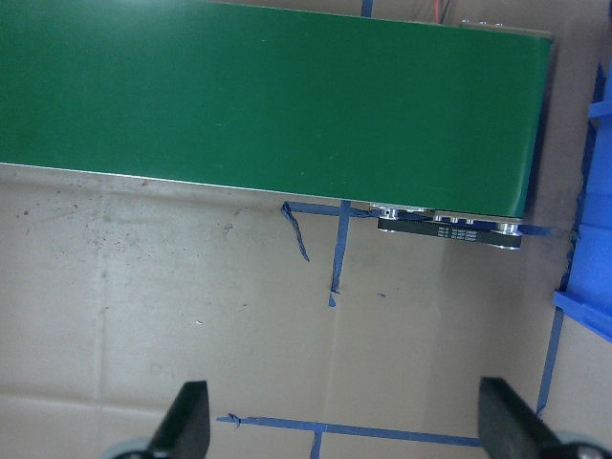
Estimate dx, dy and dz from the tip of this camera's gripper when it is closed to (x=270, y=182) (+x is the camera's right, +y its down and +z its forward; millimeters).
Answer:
(-47, -99, 224)

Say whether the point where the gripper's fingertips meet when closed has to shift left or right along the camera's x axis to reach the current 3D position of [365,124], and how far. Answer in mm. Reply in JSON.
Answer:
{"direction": "right", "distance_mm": 35}

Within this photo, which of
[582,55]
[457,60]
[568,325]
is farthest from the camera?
[568,325]

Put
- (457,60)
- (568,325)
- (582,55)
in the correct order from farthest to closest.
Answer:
(568,325) > (582,55) > (457,60)

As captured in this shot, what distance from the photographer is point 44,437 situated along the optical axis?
49.7cm

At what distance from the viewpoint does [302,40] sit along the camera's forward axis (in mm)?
368

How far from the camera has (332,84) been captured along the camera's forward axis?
37.3cm

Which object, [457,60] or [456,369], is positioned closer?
[457,60]

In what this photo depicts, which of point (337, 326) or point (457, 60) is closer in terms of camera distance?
point (457, 60)

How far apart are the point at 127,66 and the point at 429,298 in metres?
0.365

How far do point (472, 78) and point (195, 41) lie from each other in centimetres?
23.5

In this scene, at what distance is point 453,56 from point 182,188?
0.940 feet

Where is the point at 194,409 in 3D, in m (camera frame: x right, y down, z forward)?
(-0.034, 0.053, 0.128)

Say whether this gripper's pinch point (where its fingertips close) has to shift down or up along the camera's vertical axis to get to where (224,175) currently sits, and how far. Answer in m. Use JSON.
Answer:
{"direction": "up", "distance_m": 0.104}

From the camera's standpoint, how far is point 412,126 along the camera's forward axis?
0.376m

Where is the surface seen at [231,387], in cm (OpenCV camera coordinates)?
(-8.8, 17.7, 48.5)

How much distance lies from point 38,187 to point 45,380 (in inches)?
8.38

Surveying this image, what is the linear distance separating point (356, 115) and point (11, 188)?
1.195ft

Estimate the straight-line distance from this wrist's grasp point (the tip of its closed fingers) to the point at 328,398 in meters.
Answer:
0.350

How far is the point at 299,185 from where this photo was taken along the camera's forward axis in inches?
15.09

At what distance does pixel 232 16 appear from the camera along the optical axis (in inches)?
14.45

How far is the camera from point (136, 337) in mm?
479

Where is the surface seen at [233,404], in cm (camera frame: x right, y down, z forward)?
(-8.6, 19.6, 48.7)

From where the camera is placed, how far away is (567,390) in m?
0.479

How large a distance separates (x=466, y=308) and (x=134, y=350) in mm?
360

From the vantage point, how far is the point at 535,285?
46.4 centimetres
